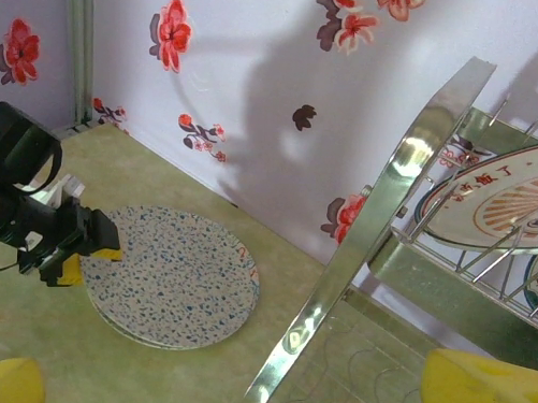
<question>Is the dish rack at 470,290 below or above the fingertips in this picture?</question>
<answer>Above</answer>
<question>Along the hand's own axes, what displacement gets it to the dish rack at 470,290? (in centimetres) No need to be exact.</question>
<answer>right 12, down 5, forward 10</answer>
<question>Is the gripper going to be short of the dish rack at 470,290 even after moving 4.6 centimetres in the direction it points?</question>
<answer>Yep</answer>
